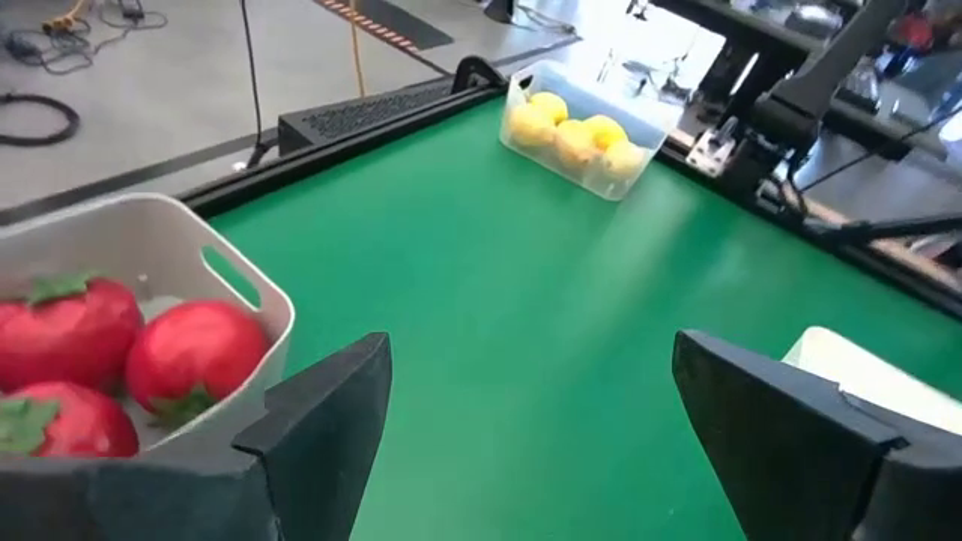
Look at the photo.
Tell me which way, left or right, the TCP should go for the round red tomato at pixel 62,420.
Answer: Left, judging by the image.
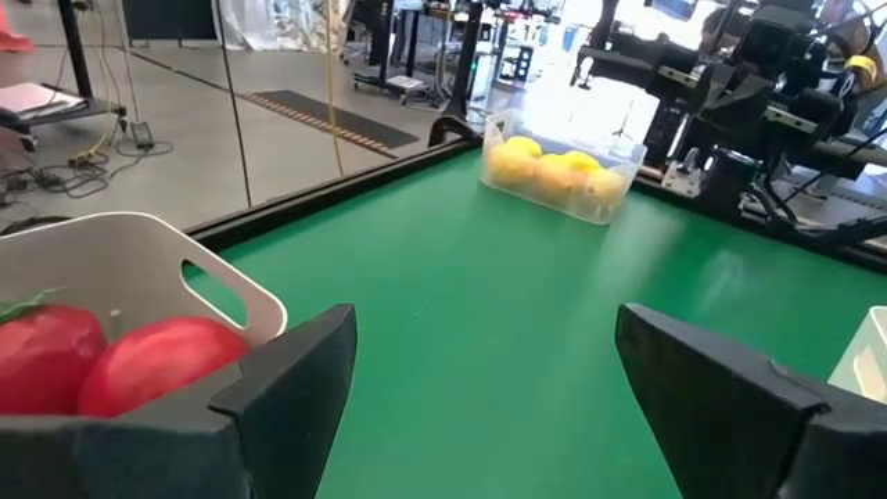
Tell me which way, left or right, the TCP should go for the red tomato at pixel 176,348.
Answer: Left, judging by the image.
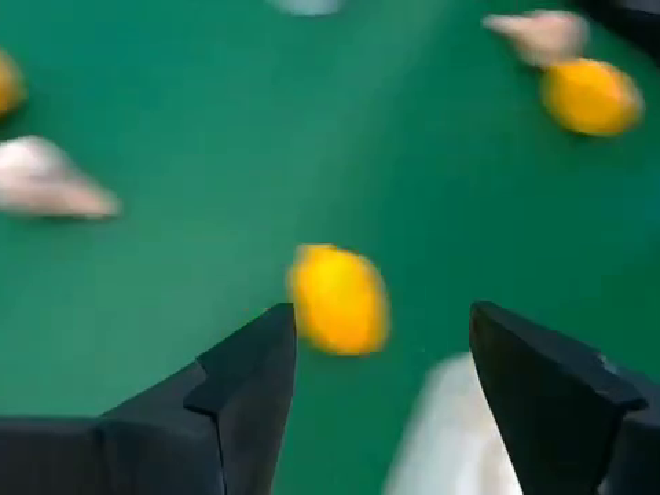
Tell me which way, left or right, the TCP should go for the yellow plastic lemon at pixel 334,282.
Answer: Left, judging by the image.
